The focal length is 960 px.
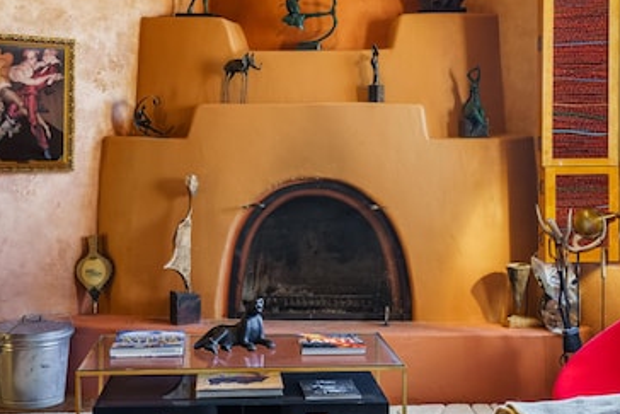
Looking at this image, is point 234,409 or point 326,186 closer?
point 234,409

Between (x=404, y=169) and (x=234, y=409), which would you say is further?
(x=404, y=169)

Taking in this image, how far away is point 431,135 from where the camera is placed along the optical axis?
5566 millimetres

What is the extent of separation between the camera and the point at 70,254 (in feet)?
18.1

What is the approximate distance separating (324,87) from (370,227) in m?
0.86

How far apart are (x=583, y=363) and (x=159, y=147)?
9.15 feet

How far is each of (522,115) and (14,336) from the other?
3.06m

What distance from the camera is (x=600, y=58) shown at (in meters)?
5.09

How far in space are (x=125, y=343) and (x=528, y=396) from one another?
2.17 metres

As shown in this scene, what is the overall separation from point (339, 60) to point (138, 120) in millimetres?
1228

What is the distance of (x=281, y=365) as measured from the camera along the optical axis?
155 inches

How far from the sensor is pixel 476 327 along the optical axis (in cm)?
519

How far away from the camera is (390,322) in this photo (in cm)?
537

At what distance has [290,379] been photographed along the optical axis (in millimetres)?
4173

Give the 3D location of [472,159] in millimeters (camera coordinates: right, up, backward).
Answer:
(906, 266, -5339)

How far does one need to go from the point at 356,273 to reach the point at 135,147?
4.80ft

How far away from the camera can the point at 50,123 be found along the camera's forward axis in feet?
17.6

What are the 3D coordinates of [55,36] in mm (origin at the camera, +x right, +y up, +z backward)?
(-1432, 958, -5366)

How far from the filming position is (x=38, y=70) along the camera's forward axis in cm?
530

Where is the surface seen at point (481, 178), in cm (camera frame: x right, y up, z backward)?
(95, 16, -534)
